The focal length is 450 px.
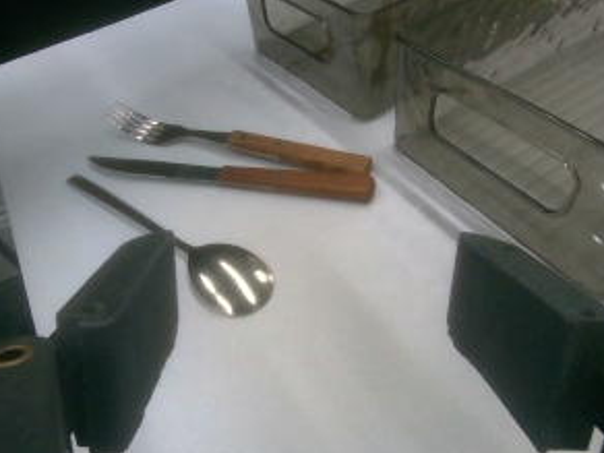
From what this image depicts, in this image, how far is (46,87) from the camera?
393 mm

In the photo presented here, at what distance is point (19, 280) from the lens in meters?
0.373

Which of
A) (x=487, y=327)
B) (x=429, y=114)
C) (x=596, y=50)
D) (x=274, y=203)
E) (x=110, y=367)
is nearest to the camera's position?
(x=110, y=367)

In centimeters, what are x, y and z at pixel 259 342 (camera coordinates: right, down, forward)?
(-2.1, 5.7, 21.9)

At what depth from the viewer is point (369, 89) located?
0.300m

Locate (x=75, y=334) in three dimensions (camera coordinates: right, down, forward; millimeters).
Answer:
(-33, 16, 64)

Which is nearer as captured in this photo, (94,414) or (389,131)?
(94,414)

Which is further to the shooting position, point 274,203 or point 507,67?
point 507,67

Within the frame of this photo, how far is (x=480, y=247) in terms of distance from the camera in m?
0.093

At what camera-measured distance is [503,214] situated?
239mm

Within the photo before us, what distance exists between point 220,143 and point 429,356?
0.199 meters

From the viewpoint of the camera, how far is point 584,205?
0.635 feet

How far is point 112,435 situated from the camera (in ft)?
0.223

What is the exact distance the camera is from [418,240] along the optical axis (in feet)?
0.817

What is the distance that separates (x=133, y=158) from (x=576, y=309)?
304mm

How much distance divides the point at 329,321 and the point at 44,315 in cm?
15.8

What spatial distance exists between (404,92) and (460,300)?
0.185 meters

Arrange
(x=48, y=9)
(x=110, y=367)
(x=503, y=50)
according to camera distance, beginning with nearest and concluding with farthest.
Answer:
(x=110, y=367) < (x=503, y=50) < (x=48, y=9)

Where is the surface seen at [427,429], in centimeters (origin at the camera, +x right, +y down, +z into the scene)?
(5.1, 8.4, 18.8)

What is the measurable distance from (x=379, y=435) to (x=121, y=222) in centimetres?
19.6

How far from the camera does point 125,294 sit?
0.233 feet

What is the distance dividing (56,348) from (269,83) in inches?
12.82

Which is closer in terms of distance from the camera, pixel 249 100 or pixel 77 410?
pixel 77 410
